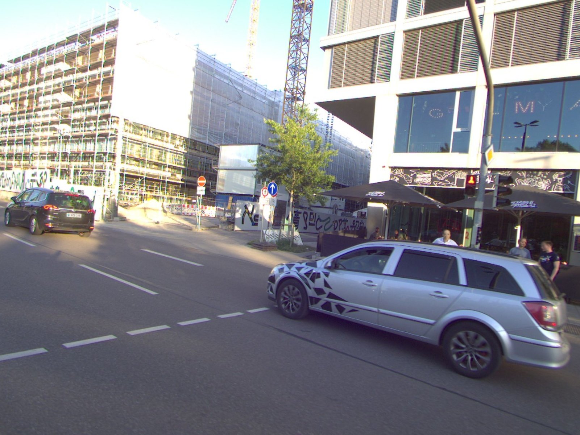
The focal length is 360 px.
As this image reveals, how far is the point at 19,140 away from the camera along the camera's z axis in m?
54.8

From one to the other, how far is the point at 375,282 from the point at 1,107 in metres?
81.0

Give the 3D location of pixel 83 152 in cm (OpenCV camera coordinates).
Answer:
(-2454, -739, 4324)

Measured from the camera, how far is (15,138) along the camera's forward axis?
179 ft

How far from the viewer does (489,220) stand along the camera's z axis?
21.1m

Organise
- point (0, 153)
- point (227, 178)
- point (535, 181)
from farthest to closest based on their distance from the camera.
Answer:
point (0, 153)
point (227, 178)
point (535, 181)

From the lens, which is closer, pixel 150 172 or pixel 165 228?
pixel 165 228

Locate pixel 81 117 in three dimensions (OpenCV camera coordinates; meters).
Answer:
(-26.21, -12.12, 45.86)

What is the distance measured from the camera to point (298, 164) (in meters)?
16.6

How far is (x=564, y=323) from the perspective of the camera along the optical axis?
374 centimetres

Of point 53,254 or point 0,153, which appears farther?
point 0,153

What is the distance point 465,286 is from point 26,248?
34.9 ft

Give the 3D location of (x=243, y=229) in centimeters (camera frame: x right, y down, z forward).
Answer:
(-332, 82, 2538)

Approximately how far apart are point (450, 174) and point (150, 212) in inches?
884

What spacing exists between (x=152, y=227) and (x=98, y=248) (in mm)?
11511

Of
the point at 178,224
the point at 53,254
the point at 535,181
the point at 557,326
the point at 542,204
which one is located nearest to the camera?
the point at 557,326

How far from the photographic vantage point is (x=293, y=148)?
1678cm

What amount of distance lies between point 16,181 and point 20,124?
25816 mm

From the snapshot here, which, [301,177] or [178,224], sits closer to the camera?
[301,177]

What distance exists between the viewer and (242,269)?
10.8 m

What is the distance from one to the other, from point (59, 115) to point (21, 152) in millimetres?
8144

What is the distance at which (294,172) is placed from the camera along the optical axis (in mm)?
17909

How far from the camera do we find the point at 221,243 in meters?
17.5
